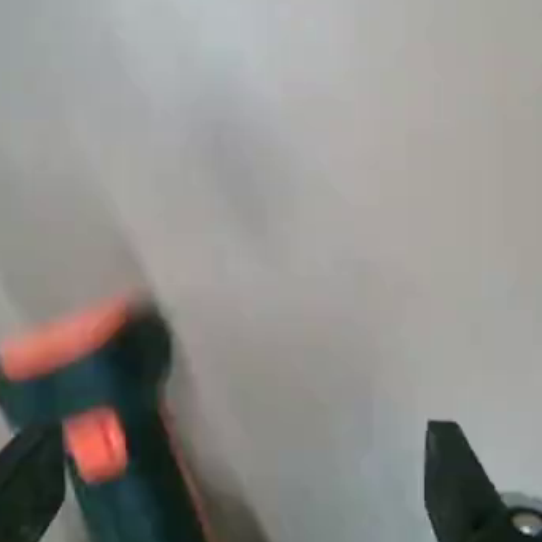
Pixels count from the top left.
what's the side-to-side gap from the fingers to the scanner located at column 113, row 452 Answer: 1.6in to the left.
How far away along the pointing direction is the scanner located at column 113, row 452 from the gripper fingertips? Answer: 0.8in.
